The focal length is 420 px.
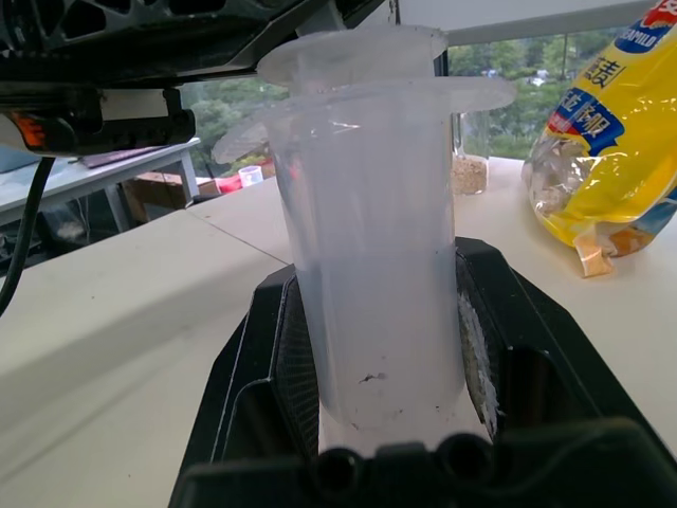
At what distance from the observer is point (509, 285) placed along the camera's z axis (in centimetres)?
6.9

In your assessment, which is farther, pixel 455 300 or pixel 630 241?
pixel 630 241

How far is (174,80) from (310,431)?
0.08 meters

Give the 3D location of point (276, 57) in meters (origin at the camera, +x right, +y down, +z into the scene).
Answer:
(-0.010, -0.035, 0.073)

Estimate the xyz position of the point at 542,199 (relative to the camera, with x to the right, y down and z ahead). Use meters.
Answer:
(0.183, -0.047, 0.365)

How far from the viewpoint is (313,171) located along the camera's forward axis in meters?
0.07

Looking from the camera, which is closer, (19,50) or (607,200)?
(19,50)

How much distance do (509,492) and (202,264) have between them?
1.352ft

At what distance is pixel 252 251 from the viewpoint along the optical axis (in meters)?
0.45

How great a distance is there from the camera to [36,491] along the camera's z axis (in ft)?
0.69

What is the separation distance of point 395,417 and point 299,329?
0.085ft

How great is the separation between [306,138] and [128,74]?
1.66 inches

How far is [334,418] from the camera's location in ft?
0.28

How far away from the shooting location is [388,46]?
0.07 m

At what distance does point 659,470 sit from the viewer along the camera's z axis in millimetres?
51

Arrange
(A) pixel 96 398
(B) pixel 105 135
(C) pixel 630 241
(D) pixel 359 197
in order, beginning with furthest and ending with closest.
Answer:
(C) pixel 630 241, (A) pixel 96 398, (B) pixel 105 135, (D) pixel 359 197

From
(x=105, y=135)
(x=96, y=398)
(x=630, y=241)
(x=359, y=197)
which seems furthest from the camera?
(x=630, y=241)

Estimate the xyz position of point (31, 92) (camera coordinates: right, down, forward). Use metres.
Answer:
(-0.058, -0.031, 0.079)

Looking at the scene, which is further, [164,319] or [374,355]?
[164,319]

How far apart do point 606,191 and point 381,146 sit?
316mm

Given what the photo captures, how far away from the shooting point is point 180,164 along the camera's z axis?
1302 millimetres

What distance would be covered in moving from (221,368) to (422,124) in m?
0.05

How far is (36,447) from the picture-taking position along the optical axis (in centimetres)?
23.4
